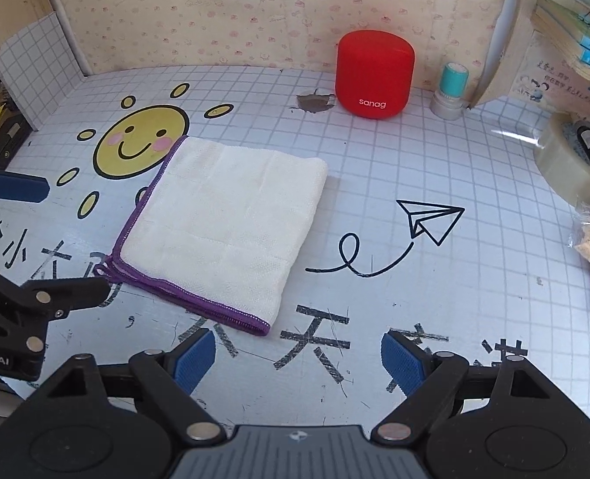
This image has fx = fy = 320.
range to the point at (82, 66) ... 16.3 inches.
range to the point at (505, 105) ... 11.8 inches.
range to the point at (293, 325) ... 8.5 inches.
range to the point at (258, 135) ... 12.2 inches.
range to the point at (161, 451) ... 1.8 inches.
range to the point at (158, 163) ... 11.8 inches.
